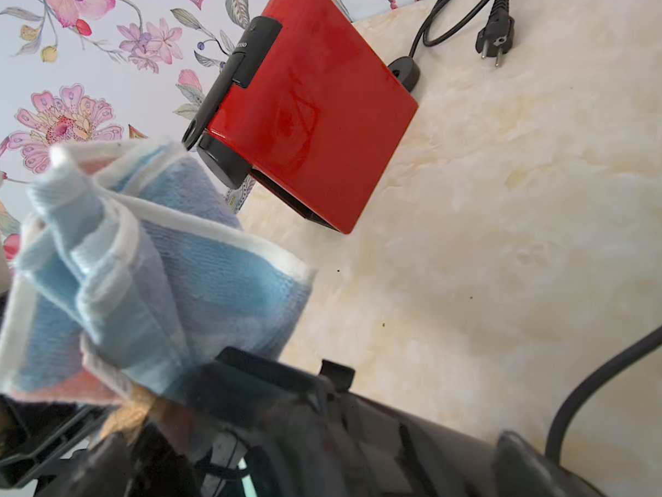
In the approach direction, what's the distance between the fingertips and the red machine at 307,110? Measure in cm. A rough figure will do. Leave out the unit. 35
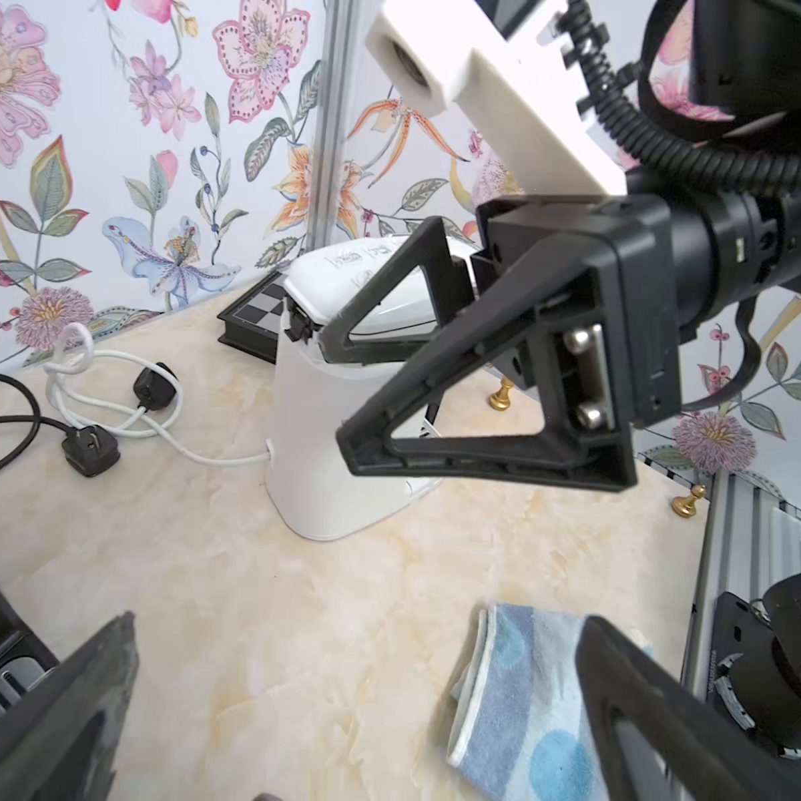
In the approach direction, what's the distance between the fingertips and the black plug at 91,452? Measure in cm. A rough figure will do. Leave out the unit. 30
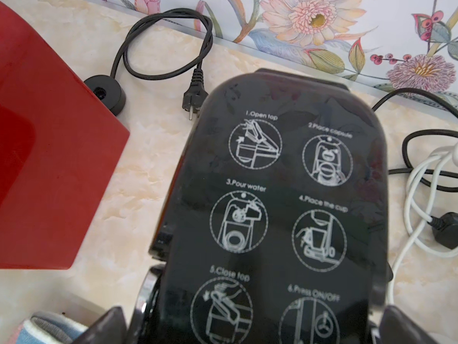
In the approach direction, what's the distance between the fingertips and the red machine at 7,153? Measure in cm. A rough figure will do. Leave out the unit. 13
